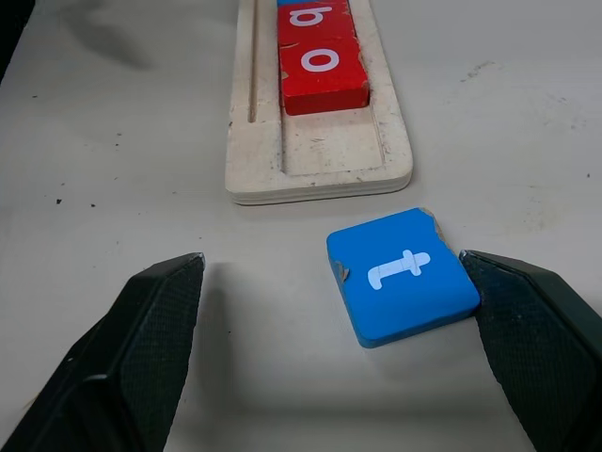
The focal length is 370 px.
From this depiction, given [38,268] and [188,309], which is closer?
[188,309]

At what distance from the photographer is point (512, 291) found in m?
0.07

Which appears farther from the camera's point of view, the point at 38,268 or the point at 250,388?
the point at 38,268

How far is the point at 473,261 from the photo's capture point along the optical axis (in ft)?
0.30

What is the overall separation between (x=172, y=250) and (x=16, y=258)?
5.2 cm

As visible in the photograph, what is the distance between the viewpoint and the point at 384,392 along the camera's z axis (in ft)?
0.28

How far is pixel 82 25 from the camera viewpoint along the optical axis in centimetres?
18.8

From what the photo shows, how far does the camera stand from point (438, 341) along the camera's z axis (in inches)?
3.62

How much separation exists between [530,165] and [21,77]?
0.21m

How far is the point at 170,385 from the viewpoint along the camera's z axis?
0.07 metres

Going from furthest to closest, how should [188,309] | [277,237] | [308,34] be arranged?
[308,34] → [277,237] → [188,309]

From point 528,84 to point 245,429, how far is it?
147 millimetres

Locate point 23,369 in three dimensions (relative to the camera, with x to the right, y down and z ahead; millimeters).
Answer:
(-72, 38, 98)

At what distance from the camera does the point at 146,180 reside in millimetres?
130

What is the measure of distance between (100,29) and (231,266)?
156 mm

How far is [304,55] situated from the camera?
0.14 meters

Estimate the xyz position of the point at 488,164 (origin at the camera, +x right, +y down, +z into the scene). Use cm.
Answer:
(6.2, -1.9, 11.8)

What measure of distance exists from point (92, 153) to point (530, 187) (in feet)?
0.50

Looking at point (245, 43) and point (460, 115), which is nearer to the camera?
point (460, 115)

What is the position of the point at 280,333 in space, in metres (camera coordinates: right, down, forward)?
(-0.004, 0.028, 0.096)

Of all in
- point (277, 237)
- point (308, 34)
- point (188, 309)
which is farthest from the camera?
point (308, 34)

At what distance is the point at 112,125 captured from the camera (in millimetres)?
147

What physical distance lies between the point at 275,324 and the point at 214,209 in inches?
1.71
